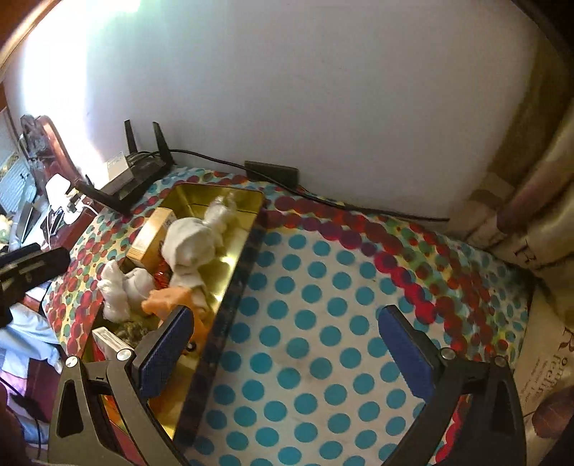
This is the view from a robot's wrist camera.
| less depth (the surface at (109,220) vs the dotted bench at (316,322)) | the dotted bench at (316,322) |
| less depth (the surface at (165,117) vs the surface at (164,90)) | the surface at (164,90) |
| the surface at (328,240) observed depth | 30.9 centimetres |
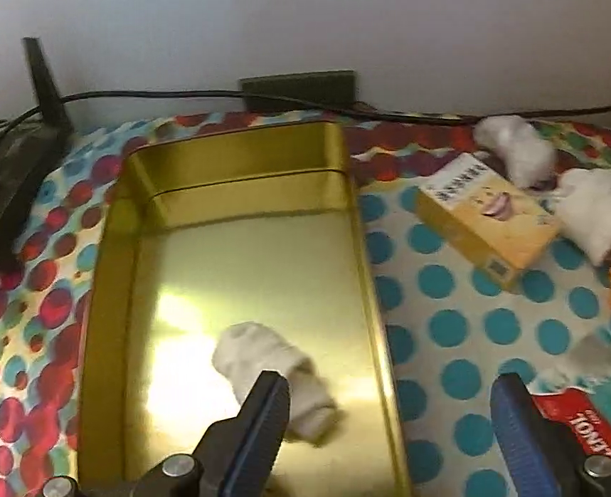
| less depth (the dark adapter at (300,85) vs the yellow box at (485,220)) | the yellow box |
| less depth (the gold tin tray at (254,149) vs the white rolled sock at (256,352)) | the white rolled sock |
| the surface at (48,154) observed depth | 35.3 centimetres |
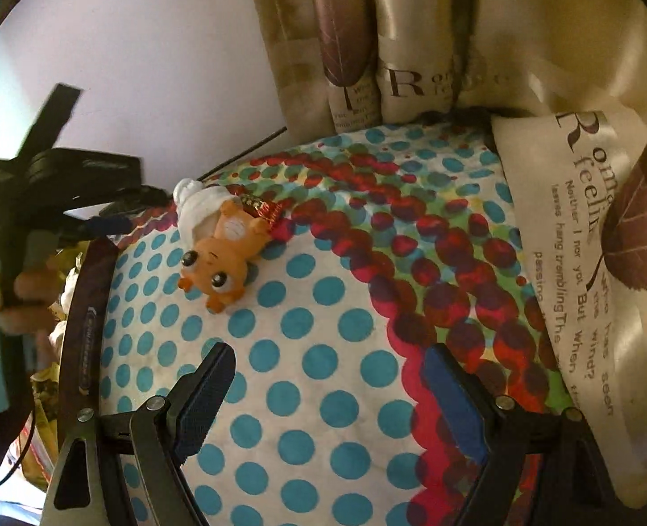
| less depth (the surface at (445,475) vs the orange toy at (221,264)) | the surface at (445,475) |
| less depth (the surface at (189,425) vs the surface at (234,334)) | the surface at (189,425) |
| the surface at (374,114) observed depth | 29.6 centimetres |
